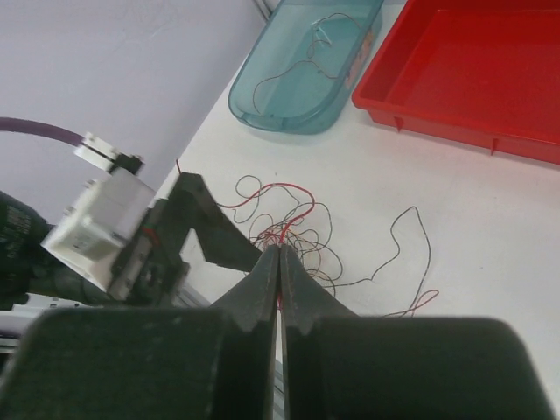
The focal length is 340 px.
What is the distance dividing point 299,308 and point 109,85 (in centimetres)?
80.7

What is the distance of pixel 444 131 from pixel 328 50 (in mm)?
363

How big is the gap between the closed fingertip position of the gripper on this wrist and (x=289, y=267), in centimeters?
3.9

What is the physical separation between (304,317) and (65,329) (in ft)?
0.160

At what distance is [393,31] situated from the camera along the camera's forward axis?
1.887ft

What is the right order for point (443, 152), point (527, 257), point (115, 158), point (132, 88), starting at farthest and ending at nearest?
point (132, 88)
point (443, 152)
point (527, 257)
point (115, 158)

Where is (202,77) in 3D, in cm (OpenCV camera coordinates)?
(-20.9, -35.3, 88.6)

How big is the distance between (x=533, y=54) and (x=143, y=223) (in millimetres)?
616

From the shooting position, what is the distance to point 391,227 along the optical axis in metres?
0.526

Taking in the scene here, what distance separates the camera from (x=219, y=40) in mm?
882

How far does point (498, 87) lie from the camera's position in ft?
1.731

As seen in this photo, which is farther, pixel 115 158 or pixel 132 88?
pixel 132 88

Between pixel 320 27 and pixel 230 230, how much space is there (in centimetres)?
67.8

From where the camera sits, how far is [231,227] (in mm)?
289

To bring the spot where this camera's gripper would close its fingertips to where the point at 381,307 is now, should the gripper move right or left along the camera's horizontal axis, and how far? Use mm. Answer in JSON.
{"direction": "right", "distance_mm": 144}

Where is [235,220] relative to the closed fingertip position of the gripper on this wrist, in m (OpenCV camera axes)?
(-0.091, -0.003, 0.526)

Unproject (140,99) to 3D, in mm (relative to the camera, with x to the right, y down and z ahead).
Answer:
(-332, -264, 789)

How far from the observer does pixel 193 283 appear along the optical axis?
662mm

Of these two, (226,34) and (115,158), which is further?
(226,34)

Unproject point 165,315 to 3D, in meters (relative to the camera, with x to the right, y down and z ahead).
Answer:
(-0.011, 0.010, 0.033)

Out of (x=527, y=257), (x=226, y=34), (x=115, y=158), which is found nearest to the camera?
(x=115, y=158)

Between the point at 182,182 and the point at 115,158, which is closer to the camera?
the point at 115,158

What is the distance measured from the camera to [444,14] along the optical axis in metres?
0.625

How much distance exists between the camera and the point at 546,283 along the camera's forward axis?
41.1 centimetres

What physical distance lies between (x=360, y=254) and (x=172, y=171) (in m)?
0.526

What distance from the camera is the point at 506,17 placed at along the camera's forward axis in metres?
0.571

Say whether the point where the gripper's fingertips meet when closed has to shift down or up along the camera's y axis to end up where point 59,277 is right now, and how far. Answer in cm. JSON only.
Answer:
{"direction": "down", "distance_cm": 3.0}
